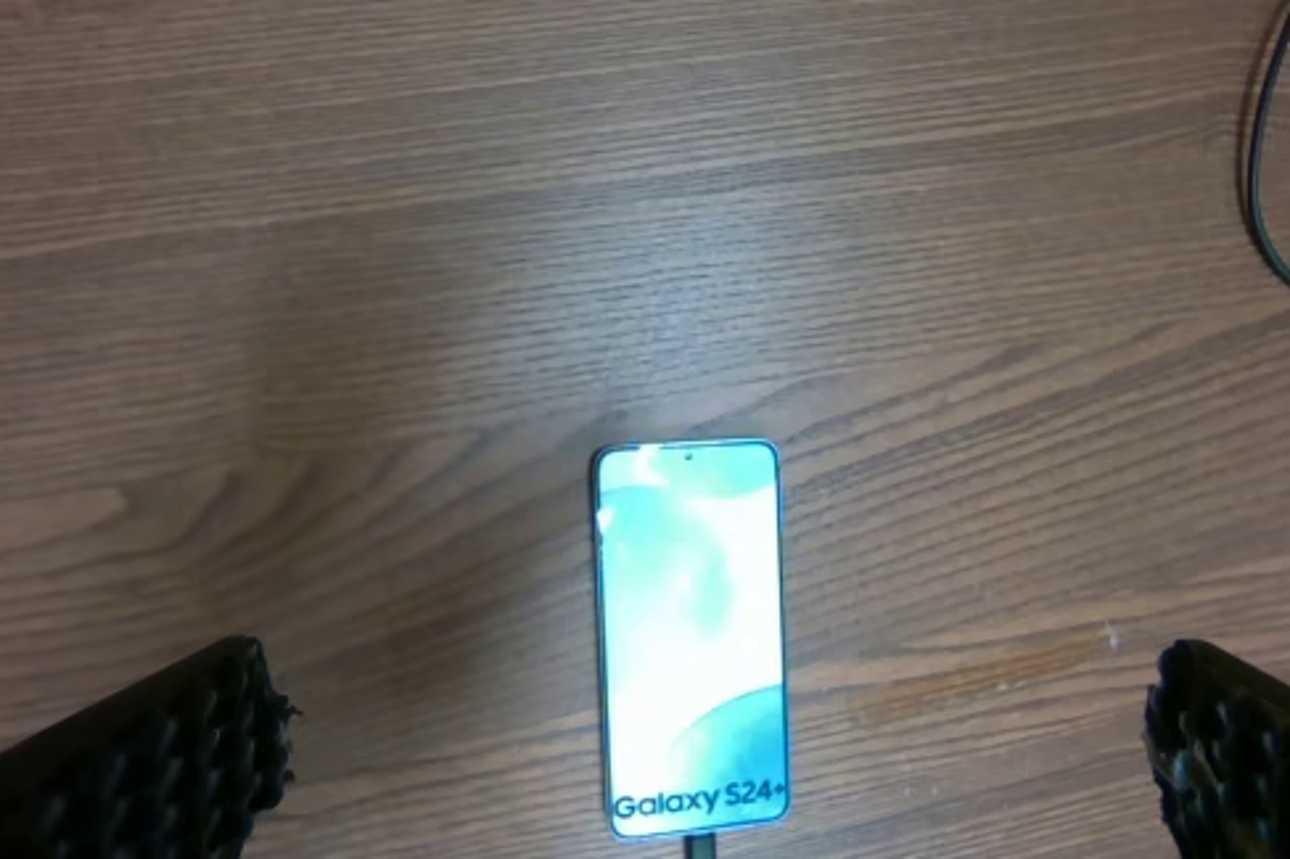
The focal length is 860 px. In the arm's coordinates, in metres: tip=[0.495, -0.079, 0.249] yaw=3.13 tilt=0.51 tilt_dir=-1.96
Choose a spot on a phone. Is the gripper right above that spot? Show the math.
Phone: at (685, 498)
Going straight down, the gripper lands at: (560, 480)
Offset right in the picture: about 0.049 m
Offset up in the picture: about -0.006 m
Picture right, in the arm's axes = (cos(yaw), sin(yaw)) = (cos(3.13), sin(3.13)) = (-1.000, 0.012)
Picture up, in the arm's axes = (-sin(yaw), cos(yaw)) = (-0.012, -1.000)
Move = offset right * picture right + offset up * picture up = 0.049 * (-1.000, 0.012) + (-0.006) * (-0.012, -1.000) = (-0.049, 0.007) m
Goal = tip + move = (0.495, -0.079) + (-0.049, 0.007) = (0.446, -0.072) m
Length of the move = sqrt((-0.049)^2 + 0.007^2) = 0.049 m
Lined up (within 0.02 m)? 0.049 >= 0.02, so no
